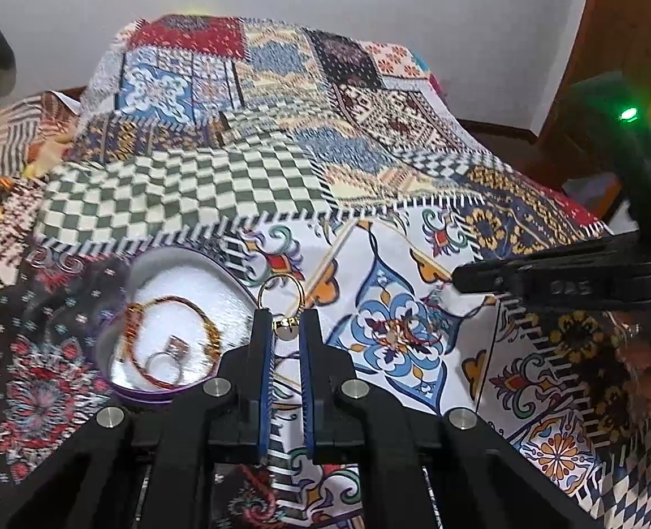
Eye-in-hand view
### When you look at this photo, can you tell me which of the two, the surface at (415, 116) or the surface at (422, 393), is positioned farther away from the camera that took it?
That's the surface at (415, 116).

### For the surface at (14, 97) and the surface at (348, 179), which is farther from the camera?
The surface at (14, 97) sits farther back.

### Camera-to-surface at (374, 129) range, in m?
Estimated at 0.570 m.

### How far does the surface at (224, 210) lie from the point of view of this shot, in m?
0.249 m from the camera.

